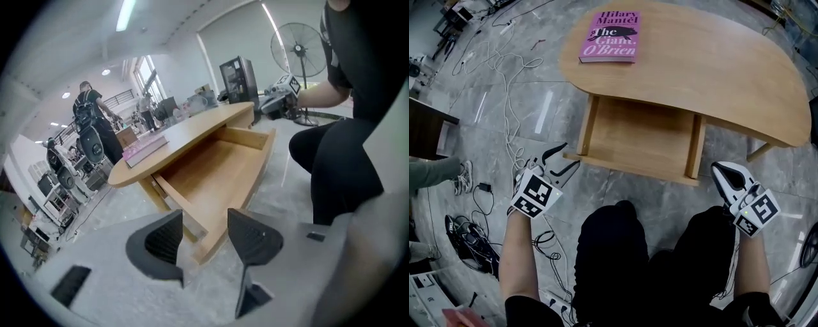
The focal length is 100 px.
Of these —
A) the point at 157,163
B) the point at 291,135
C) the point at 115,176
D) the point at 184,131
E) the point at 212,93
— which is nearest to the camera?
the point at 157,163

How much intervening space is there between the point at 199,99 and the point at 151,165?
7.679 feet

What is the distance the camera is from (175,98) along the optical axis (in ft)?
10.907

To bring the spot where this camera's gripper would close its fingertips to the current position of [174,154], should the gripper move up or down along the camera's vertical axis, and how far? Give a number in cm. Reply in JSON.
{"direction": "up", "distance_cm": 7.4}

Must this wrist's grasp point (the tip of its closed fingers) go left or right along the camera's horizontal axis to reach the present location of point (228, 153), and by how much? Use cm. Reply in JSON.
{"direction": "right", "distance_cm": 8.9}

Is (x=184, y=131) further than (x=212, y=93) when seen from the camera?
No

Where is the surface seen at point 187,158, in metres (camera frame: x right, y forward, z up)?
(-0.070, 0.406, 0.018)

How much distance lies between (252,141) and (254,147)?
24mm

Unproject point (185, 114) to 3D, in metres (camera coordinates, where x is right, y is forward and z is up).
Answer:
(-0.521, 2.563, 1.365)

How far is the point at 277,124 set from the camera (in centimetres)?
121.4

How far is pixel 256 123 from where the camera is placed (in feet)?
4.713

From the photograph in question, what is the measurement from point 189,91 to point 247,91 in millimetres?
2247

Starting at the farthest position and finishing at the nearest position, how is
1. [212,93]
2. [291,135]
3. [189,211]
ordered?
[212,93] → [291,135] → [189,211]

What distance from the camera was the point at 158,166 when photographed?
0.710 ft

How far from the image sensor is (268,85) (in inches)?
57.60

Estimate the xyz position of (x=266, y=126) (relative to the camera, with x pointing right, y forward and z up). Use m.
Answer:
(0.927, 1.243, 0.531)

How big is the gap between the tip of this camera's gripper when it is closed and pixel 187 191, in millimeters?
179

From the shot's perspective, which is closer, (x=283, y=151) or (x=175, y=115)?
(x=283, y=151)

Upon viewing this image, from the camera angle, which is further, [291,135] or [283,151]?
[291,135]

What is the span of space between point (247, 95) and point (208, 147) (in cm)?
136.6

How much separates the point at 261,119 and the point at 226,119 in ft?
5.529

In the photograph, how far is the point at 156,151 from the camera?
0.301m

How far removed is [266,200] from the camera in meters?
0.479

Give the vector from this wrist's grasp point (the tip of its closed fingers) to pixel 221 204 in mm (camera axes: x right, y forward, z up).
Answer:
(36, 111, -49)

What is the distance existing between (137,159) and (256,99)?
1.869 meters

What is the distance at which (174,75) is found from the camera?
2.609 m

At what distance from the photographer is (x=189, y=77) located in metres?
2.329
